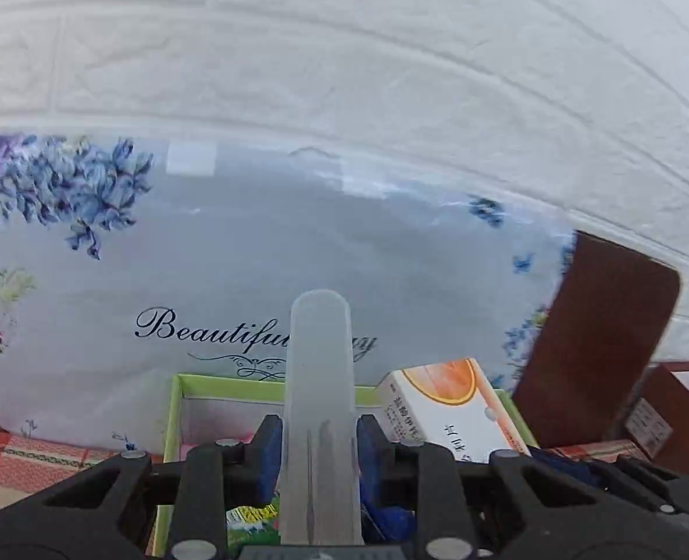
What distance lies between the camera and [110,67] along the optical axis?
0.216 m

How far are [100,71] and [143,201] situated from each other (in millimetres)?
92

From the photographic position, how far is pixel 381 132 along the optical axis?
0.274m

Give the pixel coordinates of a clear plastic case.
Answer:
[320, 391]

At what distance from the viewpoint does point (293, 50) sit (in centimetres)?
23.9

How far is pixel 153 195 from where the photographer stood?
23.6 cm

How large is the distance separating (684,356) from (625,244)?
0.291 metres

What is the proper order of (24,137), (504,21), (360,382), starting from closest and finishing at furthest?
(24,137) → (504,21) → (360,382)

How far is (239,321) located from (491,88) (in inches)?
9.47

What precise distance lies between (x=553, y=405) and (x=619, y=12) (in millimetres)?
385

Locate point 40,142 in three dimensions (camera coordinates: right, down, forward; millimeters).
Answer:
(-186, -91, 211)

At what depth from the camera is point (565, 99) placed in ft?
0.934

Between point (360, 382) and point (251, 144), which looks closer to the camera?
point (251, 144)

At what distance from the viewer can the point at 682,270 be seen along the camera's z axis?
0.400 m

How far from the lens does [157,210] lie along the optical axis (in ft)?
0.790

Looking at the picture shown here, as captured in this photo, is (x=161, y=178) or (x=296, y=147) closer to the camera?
(x=161, y=178)

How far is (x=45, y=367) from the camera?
0.265 m

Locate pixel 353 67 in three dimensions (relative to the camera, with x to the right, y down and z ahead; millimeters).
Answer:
(7, -135, 251)

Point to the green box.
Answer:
(516, 412)
